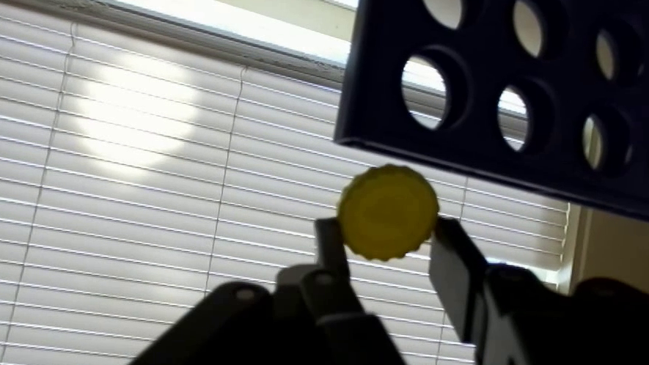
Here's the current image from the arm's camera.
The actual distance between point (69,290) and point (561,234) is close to 64.3 cm.
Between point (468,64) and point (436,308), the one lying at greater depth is point (436,308).
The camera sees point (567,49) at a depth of 18.1 cm.
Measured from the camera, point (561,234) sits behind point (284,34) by 10.8 cm.
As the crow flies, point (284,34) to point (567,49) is 52.3 cm.
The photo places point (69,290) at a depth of 56.0 cm.
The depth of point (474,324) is 13.7 cm.
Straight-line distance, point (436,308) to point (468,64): 58.7 cm.
